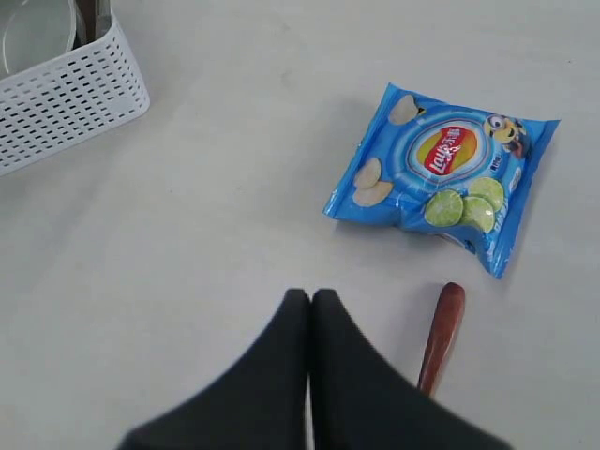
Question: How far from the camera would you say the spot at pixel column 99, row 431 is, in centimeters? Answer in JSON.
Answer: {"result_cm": 29.7}

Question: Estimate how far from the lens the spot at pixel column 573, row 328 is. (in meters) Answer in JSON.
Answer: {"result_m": 0.292}

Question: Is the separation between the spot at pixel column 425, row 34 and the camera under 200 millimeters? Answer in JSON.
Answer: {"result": false}

